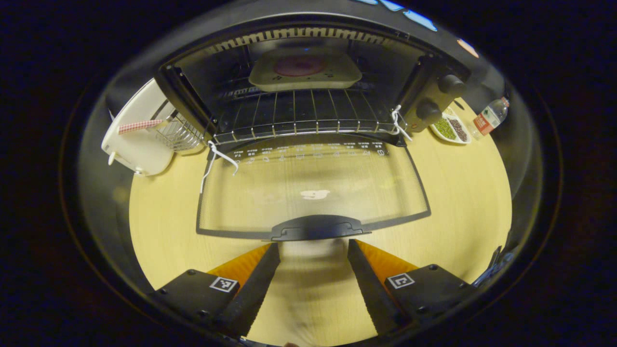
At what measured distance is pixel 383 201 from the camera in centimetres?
17.9

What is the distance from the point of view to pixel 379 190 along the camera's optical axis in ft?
0.61

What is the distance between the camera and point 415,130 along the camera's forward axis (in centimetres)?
19.1

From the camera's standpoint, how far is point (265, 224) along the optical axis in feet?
0.56

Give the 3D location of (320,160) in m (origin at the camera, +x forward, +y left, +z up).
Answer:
(0.204, -0.016, 0.025)

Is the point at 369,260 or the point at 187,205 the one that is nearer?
the point at 369,260

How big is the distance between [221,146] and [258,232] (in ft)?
0.43

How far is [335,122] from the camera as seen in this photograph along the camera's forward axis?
155 millimetres

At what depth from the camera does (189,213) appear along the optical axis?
181 mm

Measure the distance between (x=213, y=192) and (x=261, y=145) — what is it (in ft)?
0.34

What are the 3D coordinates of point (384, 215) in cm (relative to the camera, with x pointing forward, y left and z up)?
(17.2, -9.5, -5.5)

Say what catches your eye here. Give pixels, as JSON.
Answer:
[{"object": "white toaster", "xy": [137, 139]}, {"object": "black electric oven", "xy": [430, 99]}, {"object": "wooden table", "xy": [462, 193]}, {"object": "wire rack", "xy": [308, 118]}, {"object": "water bottle", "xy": [488, 118]}, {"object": "round reddish food", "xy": [303, 71]}]

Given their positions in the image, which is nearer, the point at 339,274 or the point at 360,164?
the point at 339,274

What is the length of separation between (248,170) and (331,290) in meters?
0.21

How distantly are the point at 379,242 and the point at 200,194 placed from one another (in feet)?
0.86

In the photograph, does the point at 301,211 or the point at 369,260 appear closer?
the point at 369,260

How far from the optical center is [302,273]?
14.8cm

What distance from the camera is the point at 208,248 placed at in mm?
159
